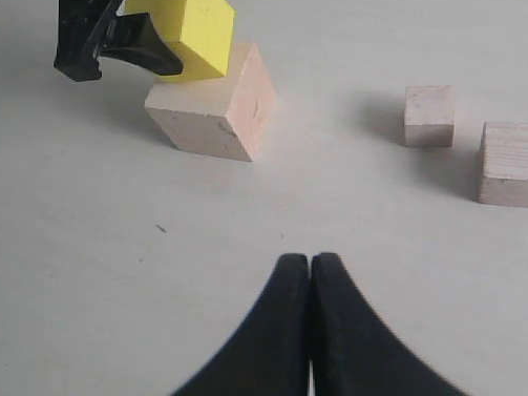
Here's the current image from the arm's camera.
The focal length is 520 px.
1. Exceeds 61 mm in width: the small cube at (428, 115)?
no
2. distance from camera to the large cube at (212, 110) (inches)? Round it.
17 in
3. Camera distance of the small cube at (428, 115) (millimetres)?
433 mm
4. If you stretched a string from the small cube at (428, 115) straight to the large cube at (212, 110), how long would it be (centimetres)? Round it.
18 cm
